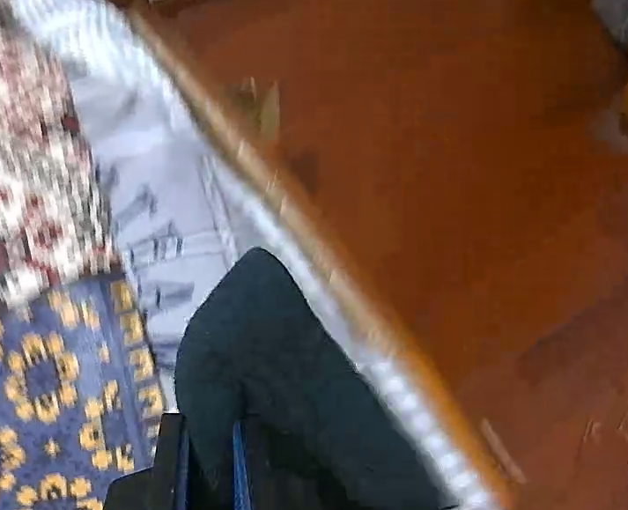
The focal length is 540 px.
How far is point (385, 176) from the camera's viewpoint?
98.3cm

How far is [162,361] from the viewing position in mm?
261

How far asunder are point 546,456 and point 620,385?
0.17 metres

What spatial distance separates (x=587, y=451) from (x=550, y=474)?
0.07m

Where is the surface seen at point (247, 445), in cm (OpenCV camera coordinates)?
(-1.2, 3.7, 10.2)

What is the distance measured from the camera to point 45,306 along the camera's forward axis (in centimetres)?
27.9

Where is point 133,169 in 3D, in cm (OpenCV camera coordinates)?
(-11.4, -5.6, 33.2)

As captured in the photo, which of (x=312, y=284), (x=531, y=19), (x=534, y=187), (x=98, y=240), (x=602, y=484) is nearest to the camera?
(x=98, y=240)

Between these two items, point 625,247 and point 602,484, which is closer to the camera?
point 602,484

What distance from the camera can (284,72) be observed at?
1197 millimetres

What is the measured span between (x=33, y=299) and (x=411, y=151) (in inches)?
33.21

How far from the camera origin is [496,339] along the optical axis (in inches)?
30.74

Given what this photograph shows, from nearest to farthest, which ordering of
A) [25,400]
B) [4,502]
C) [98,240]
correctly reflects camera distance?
[4,502], [25,400], [98,240]

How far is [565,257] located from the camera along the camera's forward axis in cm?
85.4

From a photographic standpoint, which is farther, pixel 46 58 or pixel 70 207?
pixel 46 58

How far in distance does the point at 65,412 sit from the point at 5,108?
0.24 metres

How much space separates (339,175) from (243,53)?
485mm

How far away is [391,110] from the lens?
3.580 ft

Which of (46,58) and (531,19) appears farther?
(531,19)

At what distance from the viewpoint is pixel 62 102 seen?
35.8cm

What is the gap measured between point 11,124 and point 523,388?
713 mm

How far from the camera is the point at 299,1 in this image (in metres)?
1.39

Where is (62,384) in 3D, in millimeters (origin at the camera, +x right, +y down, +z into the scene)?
(-127, 66, 250)
